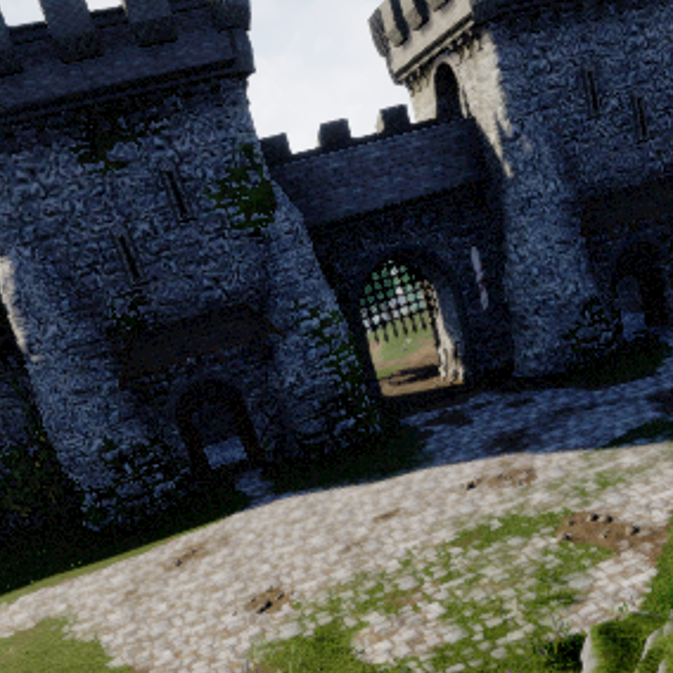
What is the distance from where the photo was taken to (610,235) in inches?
1291

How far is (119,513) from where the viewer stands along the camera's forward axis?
2832 cm

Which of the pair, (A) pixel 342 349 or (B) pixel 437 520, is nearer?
(B) pixel 437 520

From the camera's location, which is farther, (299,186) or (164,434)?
(299,186)

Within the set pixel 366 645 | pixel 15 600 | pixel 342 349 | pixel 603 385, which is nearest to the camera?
pixel 366 645

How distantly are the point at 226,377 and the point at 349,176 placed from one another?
1020 cm

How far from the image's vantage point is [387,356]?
187 ft

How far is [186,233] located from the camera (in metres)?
29.7

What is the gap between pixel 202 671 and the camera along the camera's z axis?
591 inches

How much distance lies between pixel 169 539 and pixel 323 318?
34.9ft

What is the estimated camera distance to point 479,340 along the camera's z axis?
3624cm

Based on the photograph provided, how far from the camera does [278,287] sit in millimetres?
30352

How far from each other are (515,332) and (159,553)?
1939 centimetres

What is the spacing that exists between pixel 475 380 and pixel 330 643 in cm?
2318

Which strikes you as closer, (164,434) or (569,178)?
(164,434)

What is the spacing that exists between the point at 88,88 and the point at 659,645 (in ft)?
85.9

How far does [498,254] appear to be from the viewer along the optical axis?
36234 millimetres

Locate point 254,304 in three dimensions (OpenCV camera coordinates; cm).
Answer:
(-300, -99, 3039)

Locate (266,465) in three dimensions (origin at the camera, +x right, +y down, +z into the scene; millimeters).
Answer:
(-2738, 5292, 30454)

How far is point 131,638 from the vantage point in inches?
694

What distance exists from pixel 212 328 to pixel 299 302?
3.48m

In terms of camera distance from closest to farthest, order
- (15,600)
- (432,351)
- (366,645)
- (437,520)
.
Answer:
(366,645) → (437,520) → (15,600) → (432,351)

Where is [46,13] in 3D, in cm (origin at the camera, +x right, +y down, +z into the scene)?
(-888, -969, 2746)
